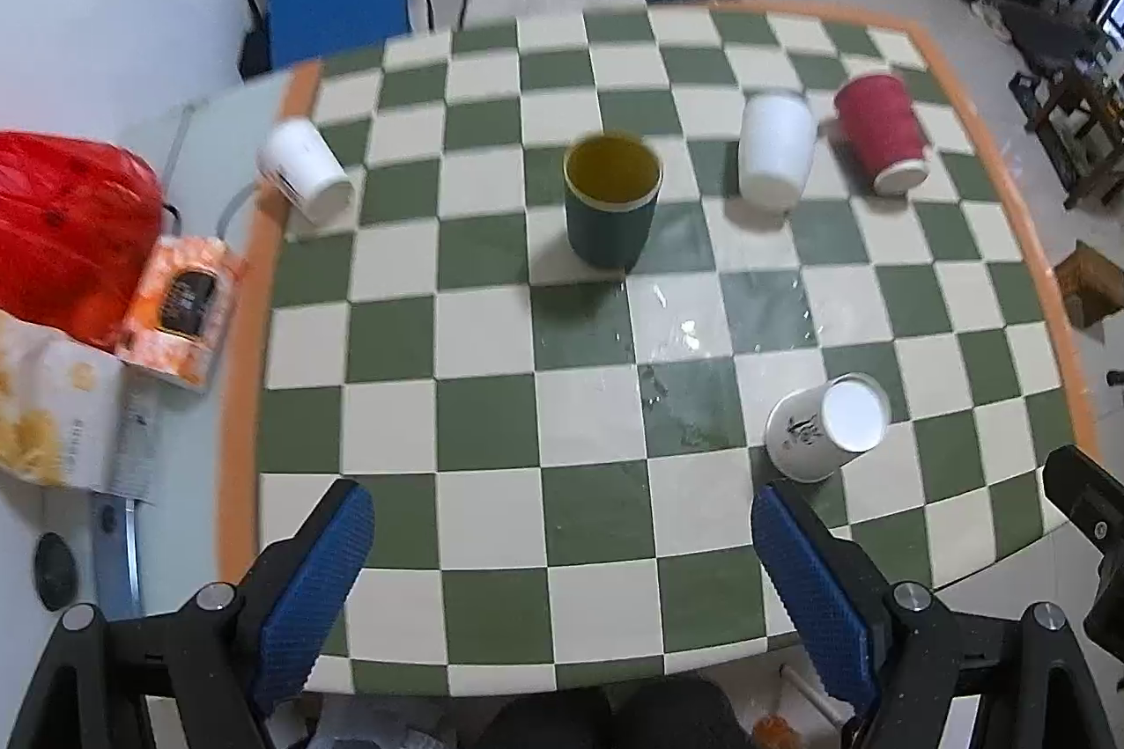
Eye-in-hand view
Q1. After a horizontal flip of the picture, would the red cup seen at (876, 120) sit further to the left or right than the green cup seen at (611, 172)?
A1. left

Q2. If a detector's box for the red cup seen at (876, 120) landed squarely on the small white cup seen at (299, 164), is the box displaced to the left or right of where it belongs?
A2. left

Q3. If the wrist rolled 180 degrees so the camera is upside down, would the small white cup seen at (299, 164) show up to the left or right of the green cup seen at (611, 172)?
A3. right

